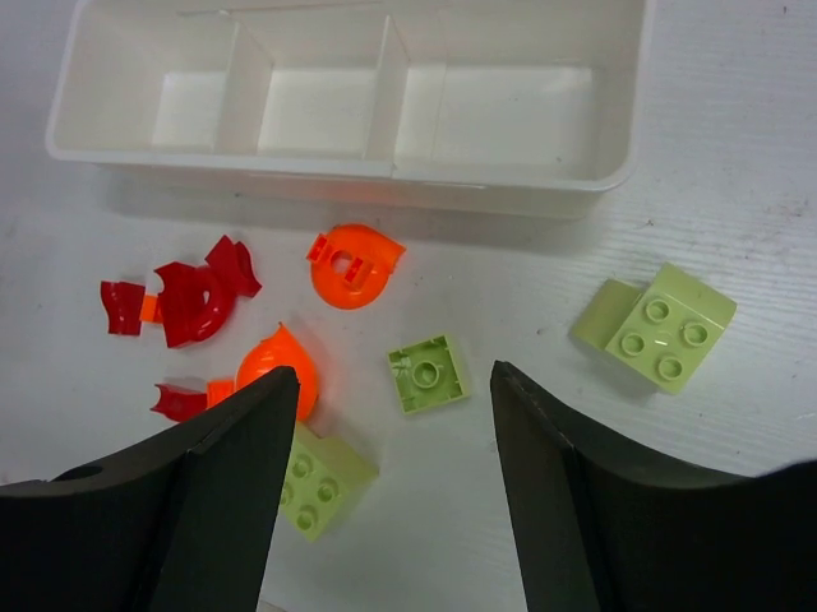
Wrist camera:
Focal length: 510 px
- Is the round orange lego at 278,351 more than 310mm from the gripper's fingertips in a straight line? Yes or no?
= no
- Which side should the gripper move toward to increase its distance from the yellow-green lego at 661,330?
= left
